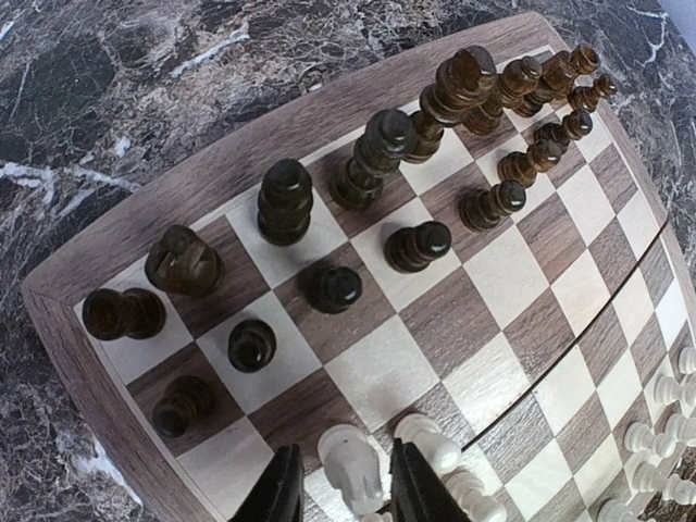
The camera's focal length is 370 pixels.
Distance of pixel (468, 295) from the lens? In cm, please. Approximately 13.0 cm.
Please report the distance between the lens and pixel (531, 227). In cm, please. 13.8 cm from the camera.
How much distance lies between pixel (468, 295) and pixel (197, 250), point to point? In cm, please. Approximately 9.3 cm.
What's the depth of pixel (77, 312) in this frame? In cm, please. It's roughly 10.7 cm from the lens.
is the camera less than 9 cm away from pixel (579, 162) Nope.
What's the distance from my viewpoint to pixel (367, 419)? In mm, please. Looks like 119 mm.
